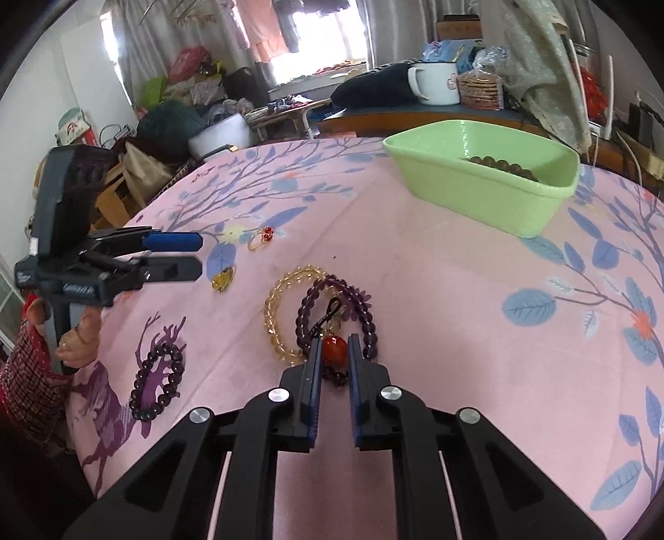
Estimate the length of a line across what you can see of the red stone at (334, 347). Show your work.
Actual span ≈ 1.7 cm
Endpoints: (334, 367), (335, 335)
Apparent span = sqrt((335 - 334)^2 + (367 - 335)^2) = 32 px
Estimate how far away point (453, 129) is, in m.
0.25
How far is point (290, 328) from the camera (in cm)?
15.6
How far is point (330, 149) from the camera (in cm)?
38.3
